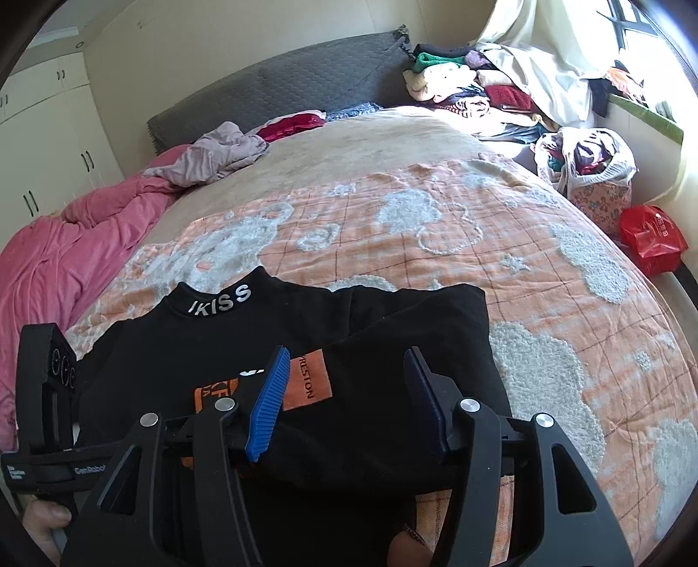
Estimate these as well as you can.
Work out how far the spot at pixel column 468, row 312 is from the camera's viewpoint.
6.9 inches
What's the camera's distance to the spot at pixel column 473, row 229?
11.9 inches
Report the point-to-point distance between the spot at pixel column 449, row 173 and the spot at pixel column 482, row 93.
43.8 inches
The spot at pixel column 527, row 118 and the spot at pixel column 203, row 108: distance?
86.1 inches
What's the depth to the spot at pixel column 482, row 93?
39.8 inches
